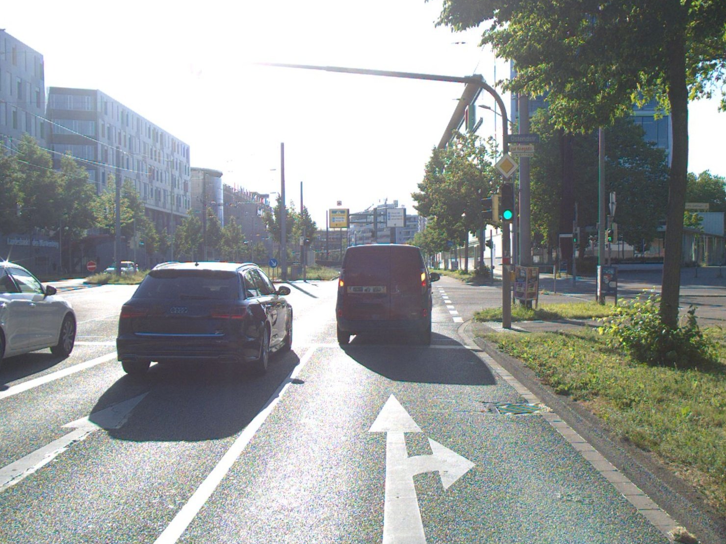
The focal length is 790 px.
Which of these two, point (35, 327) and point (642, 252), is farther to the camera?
point (642, 252)

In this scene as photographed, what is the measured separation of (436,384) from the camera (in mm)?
9805

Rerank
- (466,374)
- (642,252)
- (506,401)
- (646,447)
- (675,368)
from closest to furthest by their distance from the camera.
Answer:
(646,447)
(506,401)
(675,368)
(466,374)
(642,252)

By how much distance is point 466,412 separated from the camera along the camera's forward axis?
26.3ft

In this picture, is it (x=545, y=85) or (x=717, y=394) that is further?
(x=545, y=85)

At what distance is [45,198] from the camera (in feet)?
253

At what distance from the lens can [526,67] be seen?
12571 millimetres

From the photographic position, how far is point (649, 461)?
556 cm

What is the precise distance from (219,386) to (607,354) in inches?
216

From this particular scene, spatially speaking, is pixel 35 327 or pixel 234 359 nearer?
pixel 234 359

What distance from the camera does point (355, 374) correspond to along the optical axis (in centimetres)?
1078

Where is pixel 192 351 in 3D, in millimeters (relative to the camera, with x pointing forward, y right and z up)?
(9119, -1932, -860)

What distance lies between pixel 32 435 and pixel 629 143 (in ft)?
217

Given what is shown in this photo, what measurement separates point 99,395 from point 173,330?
104 centimetres

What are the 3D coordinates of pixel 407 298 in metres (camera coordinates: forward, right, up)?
(13.83, 0.78, -0.43)

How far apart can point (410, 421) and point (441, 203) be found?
2027 inches

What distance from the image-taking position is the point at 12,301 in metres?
10.6

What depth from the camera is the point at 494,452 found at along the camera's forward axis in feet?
20.9

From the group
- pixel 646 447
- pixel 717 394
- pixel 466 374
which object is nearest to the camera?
pixel 646 447

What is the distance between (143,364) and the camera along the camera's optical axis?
29.8 ft

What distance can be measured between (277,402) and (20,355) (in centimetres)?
437

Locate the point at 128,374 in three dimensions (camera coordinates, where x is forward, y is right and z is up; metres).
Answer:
(9.87, -2.87, -1.20)

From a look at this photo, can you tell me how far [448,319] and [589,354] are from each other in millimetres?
9125
